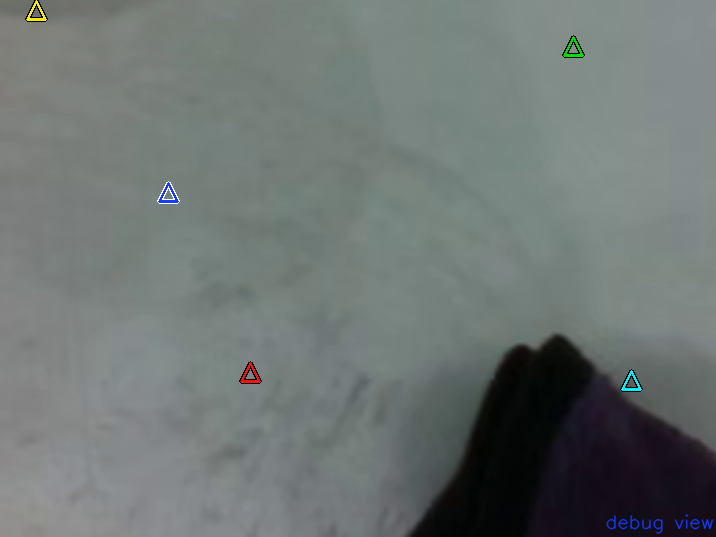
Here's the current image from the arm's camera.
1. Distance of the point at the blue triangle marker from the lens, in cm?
20.5 centimetres.
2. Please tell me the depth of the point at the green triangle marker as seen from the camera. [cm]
23.3 centimetres.
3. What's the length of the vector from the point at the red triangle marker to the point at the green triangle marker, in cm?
9.0 centimetres.
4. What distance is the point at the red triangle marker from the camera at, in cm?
20.4 centimetres.
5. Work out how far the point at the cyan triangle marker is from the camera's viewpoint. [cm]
22.7 centimetres.
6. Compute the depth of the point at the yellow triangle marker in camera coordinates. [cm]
20.2 centimetres.
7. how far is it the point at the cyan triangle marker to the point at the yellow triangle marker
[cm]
12.5 centimetres.
